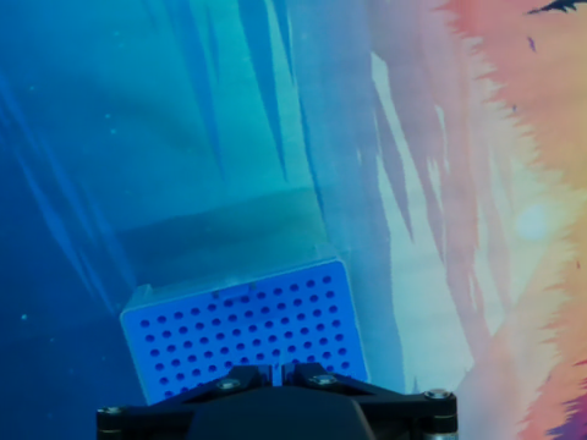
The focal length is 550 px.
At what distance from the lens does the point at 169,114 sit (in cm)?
29.7

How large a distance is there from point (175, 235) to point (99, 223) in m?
0.042

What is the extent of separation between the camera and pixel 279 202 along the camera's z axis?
316mm

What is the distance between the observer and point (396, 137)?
0.313 meters

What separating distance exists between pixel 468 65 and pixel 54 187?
0.777ft

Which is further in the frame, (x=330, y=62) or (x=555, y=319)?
(x=555, y=319)

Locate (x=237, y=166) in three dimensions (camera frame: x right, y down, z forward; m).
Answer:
(-0.031, -0.030, 0.308)

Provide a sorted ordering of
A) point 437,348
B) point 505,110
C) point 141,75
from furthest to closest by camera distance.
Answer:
point 437,348, point 505,110, point 141,75

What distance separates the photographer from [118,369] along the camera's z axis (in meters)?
0.334

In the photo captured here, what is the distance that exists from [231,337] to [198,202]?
7.8 cm

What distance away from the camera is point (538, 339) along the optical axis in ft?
1.166

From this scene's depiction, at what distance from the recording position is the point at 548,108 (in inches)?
12.50

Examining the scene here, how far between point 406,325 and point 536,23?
7.35 inches

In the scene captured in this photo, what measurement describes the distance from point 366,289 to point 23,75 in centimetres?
22.3

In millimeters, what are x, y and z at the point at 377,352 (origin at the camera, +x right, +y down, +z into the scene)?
(53, 83, 347)

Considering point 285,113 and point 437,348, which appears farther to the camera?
point 437,348

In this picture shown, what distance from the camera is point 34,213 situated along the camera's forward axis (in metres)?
0.304

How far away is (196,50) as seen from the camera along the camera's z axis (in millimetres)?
290

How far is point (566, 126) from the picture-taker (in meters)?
0.321

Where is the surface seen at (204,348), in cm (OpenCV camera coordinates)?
(-4.8, 7.0, 30.0)

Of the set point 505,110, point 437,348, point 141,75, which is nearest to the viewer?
point 141,75

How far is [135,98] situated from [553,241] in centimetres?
25.7

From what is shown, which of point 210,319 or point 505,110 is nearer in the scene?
point 210,319
